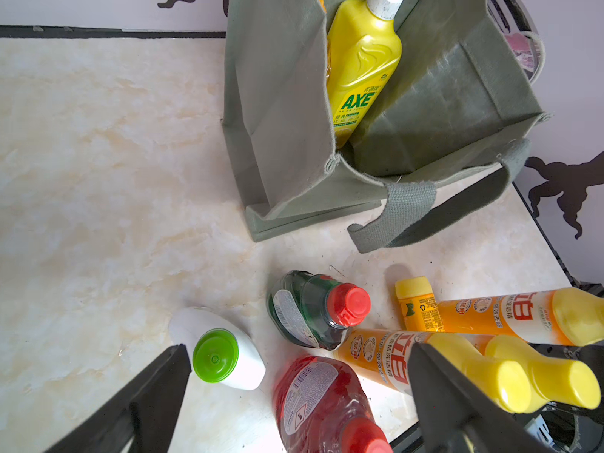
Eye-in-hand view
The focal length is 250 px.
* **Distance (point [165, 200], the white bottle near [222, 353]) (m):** 0.274
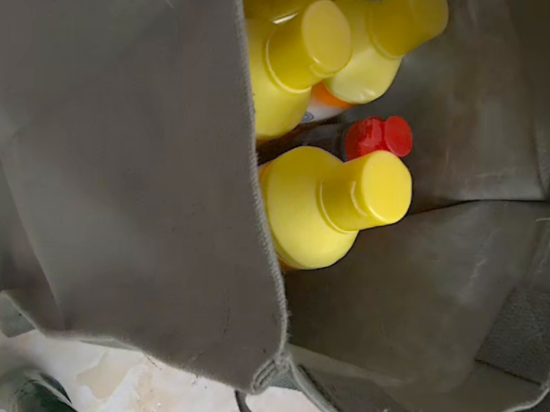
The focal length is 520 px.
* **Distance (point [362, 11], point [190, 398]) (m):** 0.299
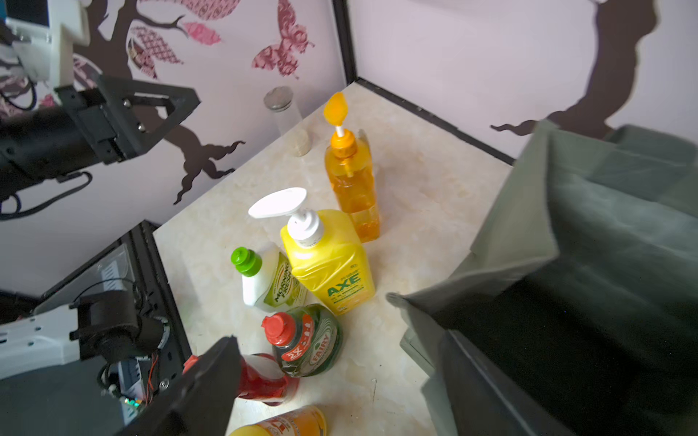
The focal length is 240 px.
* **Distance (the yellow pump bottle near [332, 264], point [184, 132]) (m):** 0.553
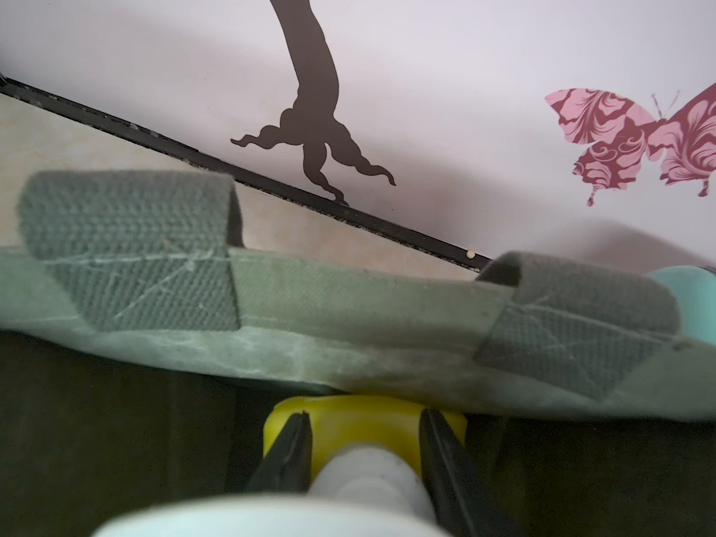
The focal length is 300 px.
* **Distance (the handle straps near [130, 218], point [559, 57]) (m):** 0.324
